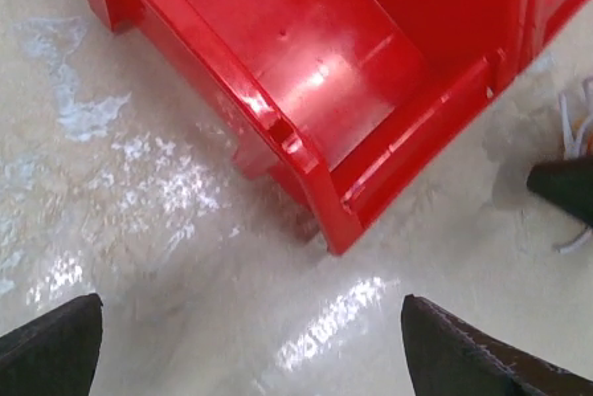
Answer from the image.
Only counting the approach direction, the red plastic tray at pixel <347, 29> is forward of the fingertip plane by 15.8 centimetres.
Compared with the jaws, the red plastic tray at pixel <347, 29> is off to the right.
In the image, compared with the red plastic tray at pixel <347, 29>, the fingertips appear lower.
